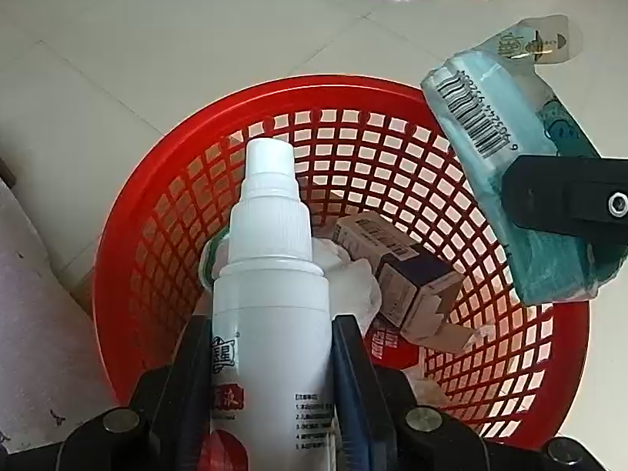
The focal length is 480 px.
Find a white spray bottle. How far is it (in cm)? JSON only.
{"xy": [273, 447], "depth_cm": 9.1}
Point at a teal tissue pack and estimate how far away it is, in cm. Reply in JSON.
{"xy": [491, 103], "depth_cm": 11.5}
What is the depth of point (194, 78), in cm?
132.9
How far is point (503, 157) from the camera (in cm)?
11.4
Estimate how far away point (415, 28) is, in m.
1.475
